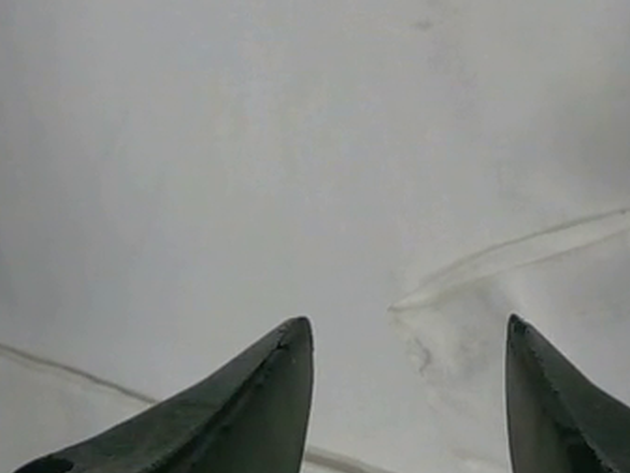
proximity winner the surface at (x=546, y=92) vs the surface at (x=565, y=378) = The surface at (x=565, y=378)
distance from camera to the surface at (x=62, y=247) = 0.334 meters
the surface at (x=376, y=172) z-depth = 0.227 meters
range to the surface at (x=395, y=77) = 0.215 meters
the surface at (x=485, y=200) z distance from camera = 0.207 meters
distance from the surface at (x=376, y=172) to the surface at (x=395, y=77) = 0.030 meters
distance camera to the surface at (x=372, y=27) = 0.215 meters
